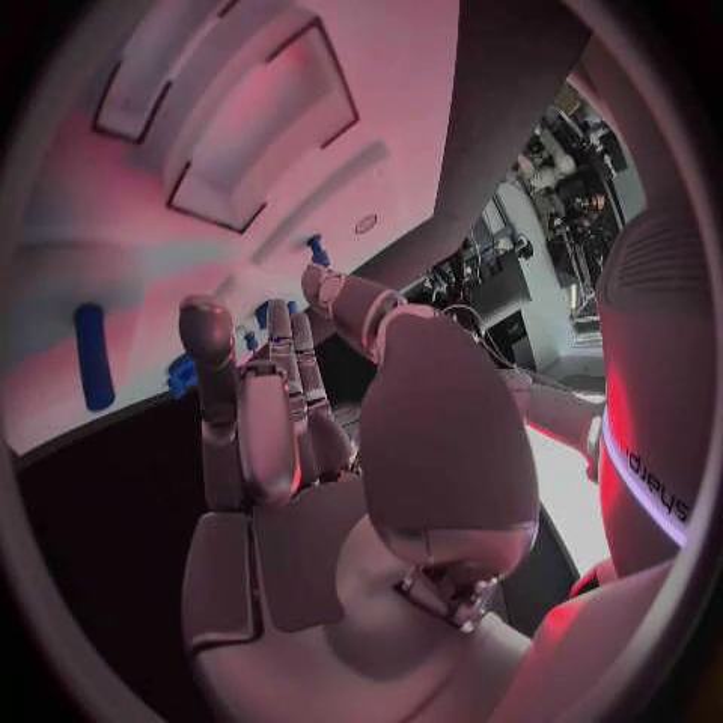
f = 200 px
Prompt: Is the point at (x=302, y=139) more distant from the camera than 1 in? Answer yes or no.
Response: yes

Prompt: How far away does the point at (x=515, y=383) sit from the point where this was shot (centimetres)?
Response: Roughly 40.1 cm from the viewpoint.

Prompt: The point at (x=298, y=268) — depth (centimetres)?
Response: Its depth is about 17.0 cm.

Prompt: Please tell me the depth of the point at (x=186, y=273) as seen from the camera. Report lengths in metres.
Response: Around 0.091 m.

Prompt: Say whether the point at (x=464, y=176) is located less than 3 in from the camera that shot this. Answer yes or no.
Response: no

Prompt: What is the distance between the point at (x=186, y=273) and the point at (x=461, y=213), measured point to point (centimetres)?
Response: My estimate is 37.2 cm.

